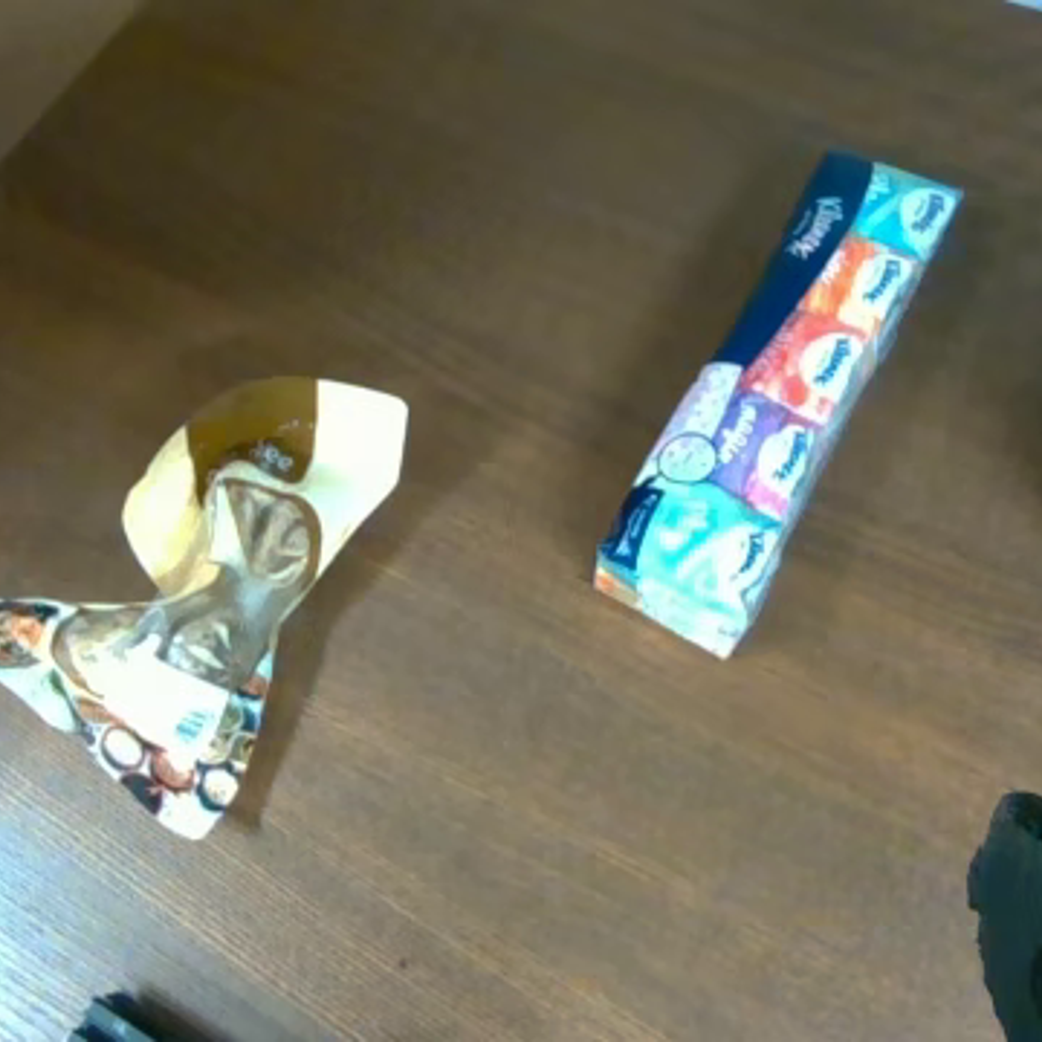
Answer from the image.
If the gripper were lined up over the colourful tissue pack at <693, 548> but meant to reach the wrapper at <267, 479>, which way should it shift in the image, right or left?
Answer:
left
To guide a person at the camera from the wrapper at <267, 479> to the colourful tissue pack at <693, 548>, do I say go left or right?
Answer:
right
